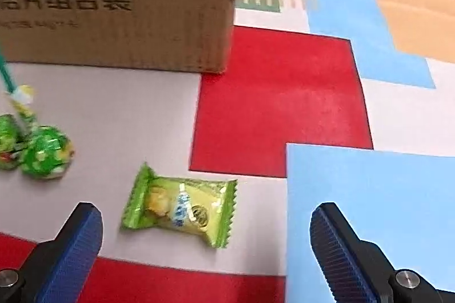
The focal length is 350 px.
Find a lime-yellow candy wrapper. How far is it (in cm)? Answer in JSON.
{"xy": [190, 206], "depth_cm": 14.3}
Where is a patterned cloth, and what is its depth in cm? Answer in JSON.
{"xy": [393, 82], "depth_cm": 20.3}
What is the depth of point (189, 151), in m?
0.171
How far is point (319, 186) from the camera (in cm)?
16.2
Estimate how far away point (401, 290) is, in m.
0.067
